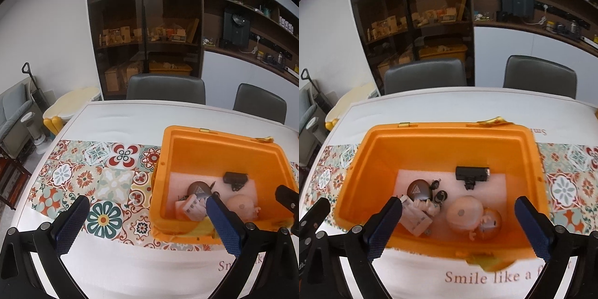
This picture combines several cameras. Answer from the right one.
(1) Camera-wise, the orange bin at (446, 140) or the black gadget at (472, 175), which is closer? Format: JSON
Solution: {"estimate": "orange bin"}
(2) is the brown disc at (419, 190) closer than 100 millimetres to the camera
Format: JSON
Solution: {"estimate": false}
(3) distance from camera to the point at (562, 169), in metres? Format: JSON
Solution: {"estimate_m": 0.309}
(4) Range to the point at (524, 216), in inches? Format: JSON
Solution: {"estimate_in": 3.3}
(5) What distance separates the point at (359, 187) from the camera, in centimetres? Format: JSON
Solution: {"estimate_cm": 21.4}
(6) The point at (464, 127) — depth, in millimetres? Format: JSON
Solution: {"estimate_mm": 233}
